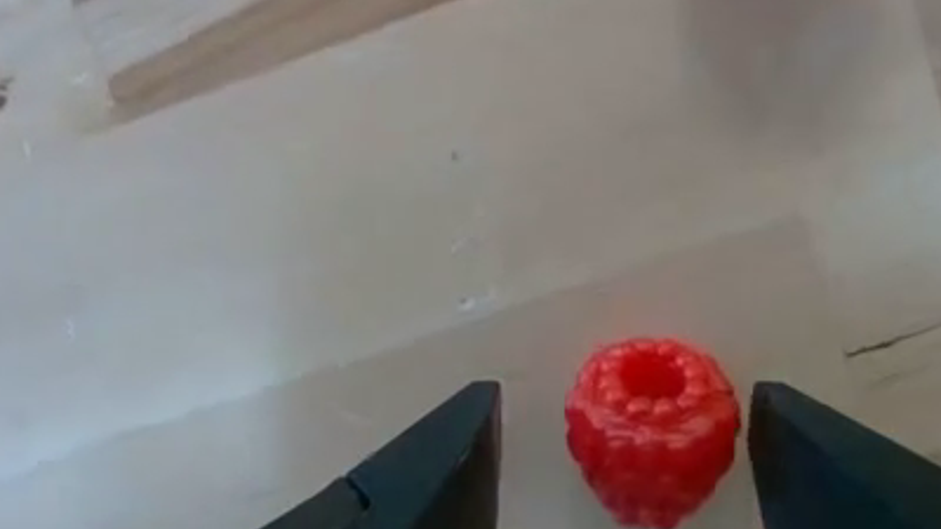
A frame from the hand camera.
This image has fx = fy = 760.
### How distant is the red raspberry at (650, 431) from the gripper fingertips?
1.0 centimeters.

